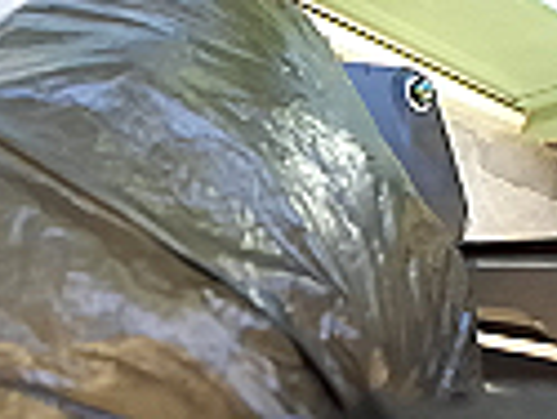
1. Depth reading at point x=470, y=122? [mm]
1132
2. What's the distance to point x=536, y=189 from the camera position? [mm]
1264
3. What depth does the camera see point x=519, y=180 at? [mm]
1221
4. closer one? point x=421, y=171 / point x=532, y=127
point x=421, y=171
5. what is distance of point x=487, y=158 to the camera
[mm]
1159
6. Can you tell how far point x=492, y=144 is from the camera? [mm]
1172
7. What distance separates point x=492, y=144 from point x=487, y=158? [mm]
44
8. Distance from point x=532, y=127 to point x=470, y=122? [mm]
220
